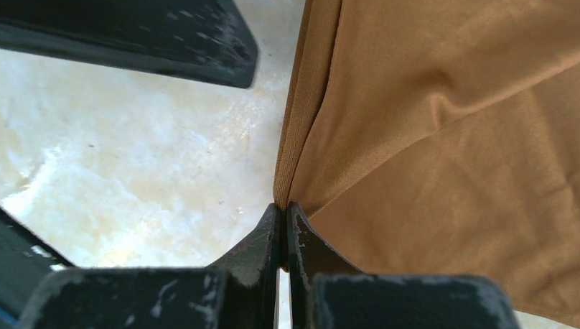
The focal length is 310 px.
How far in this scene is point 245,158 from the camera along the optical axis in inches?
7.09

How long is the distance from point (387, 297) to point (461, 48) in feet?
0.522

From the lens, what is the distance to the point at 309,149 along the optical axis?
0.155 m

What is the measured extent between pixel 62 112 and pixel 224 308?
196mm

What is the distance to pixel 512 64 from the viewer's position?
5.86 inches

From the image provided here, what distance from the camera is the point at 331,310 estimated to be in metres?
0.031

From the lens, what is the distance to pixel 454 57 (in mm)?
153

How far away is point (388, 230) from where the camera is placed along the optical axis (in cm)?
18.2

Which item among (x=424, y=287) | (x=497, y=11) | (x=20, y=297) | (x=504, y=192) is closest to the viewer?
(x=424, y=287)

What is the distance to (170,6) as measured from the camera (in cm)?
7.1

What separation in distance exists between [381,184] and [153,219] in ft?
0.461

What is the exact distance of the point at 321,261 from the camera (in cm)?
8.0

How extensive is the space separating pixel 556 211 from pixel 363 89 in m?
0.129

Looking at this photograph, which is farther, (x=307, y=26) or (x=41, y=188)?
(x=41, y=188)

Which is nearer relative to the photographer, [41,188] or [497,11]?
[497,11]

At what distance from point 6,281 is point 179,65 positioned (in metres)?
0.240

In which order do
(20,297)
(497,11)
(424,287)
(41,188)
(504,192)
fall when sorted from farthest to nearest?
1. (20,297)
2. (41,188)
3. (504,192)
4. (497,11)
5. (424,287)

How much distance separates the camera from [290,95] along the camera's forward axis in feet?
0.530

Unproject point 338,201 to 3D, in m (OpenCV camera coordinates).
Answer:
(0.028, 0.021, 0.178)

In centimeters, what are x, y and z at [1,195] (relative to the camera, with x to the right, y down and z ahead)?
(-18.3, 1.9, 19.7)

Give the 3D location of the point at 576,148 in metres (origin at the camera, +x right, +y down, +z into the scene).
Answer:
(0.150, -0.008, 0.159)

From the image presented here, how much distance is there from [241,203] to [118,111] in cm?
8.8
